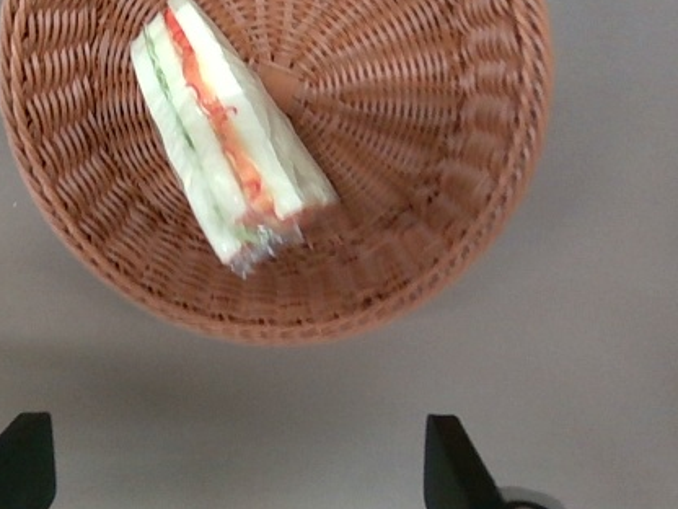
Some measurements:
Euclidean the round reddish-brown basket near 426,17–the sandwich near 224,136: 142 millimetres
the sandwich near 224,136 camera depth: 291 millimetres
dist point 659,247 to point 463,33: 198 millimetres
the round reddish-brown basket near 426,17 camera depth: 352 millimetres
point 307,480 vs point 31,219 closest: point 31,219
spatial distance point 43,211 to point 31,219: 67 millimetres
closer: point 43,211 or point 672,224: point 43,211
